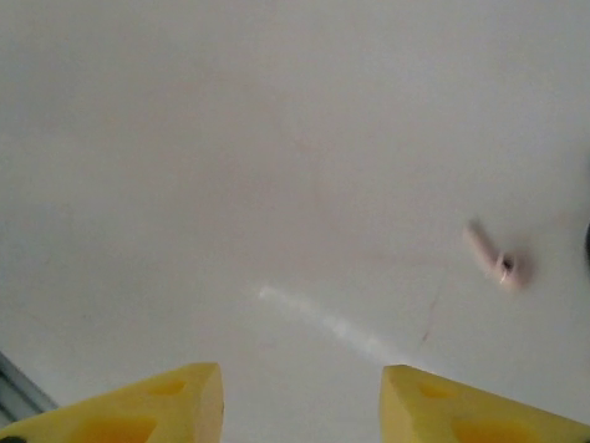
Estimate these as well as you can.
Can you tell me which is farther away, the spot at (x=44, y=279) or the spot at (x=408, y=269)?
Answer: The spot at (x=44, y=279) is the more distant one.
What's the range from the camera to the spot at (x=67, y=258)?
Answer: It's roughly 34.6 centimetres from the lens.
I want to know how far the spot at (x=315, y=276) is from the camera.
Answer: It's roughly 24.4 centimetres from the lens.
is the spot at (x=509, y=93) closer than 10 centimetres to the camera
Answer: Nope
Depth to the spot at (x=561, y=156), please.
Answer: It's about 18.3 centimetres away.
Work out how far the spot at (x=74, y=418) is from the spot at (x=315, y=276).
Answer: Approximately 17.9 centimetres.
